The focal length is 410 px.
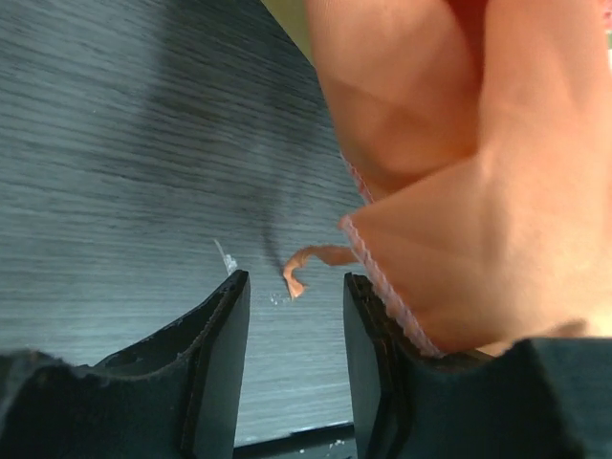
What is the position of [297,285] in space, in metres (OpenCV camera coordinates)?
(-0.004, 0.029, 0.213)

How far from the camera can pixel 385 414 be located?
8.7cm

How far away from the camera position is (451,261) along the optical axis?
0.082 meters

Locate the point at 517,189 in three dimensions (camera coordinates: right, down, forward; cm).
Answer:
(4.1, -0.8, 7.8)

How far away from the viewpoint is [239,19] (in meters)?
0.162

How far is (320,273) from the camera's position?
0.725 feet

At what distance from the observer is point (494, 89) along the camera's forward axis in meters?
0.083

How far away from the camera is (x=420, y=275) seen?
0.084 metres

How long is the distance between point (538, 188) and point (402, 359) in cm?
4.2

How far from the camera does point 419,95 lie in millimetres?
91

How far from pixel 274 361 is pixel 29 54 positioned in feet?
0.563

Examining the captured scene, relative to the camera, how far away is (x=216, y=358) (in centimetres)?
9.4

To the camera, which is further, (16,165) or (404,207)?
(16,165)

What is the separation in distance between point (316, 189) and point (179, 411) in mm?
148

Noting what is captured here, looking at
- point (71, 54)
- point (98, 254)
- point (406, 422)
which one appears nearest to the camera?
point (406, 422)

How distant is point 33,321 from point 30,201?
0.152ft

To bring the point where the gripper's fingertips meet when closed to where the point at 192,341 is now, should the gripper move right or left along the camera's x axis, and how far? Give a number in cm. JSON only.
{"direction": "left", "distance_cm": 2.2}

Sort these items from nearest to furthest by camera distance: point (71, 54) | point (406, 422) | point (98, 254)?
point (406, 422) < point (71, 54) < point (98, 254)

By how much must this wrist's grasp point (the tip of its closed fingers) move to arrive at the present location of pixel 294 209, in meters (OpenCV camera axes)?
(-0.004, -0.028, 0.051)

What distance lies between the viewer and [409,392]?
0.070m

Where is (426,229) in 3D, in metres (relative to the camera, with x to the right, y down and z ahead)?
(0.024, 0.000, 0.083)

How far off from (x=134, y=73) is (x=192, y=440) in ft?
0.416

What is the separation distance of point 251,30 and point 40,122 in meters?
0.085

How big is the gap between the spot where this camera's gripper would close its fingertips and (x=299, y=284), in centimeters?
6.6

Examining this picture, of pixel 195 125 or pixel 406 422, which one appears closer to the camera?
pixel 406 422

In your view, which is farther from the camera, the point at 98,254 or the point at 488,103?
the point at 98,254

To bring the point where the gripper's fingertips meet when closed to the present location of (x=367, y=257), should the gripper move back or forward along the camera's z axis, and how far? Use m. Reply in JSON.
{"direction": "back", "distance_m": 0.061}
